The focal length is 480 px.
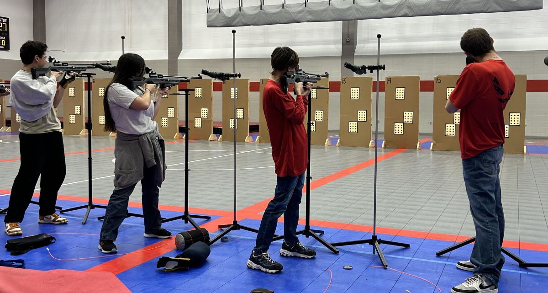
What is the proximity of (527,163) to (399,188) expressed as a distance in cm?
417

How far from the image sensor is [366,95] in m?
12.6

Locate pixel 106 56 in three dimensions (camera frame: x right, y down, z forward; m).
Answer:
(-6.49, -3.49, 18.72)

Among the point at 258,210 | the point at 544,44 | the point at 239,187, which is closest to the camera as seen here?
the point at 258,210

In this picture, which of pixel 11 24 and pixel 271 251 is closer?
pixel 271 251

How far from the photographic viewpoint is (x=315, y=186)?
6.90m

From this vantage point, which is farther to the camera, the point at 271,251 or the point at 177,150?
the point at 177,150

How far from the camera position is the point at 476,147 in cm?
303

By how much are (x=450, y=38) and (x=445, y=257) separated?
1268 centimetres

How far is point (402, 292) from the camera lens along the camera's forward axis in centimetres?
303

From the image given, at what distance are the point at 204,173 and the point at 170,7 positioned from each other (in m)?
11.5

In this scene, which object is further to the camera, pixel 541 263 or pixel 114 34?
pixel 114 34

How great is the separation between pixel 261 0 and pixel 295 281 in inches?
511

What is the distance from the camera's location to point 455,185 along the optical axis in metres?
6.96

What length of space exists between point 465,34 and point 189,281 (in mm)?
2417

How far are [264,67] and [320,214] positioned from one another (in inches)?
491

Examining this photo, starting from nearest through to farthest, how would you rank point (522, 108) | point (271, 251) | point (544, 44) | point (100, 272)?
point (100, 272) → point (271, 251) → point (522, 108) → point (544, 44)

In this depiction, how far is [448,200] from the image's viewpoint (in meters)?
5.92

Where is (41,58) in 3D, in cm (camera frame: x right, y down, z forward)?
(-206, -78, 428)

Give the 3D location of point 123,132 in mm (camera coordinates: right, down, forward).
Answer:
(-1172, -111, 3773)

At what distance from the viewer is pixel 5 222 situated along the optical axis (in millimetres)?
4262

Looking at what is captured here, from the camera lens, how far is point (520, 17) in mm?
14203

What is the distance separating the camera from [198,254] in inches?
137
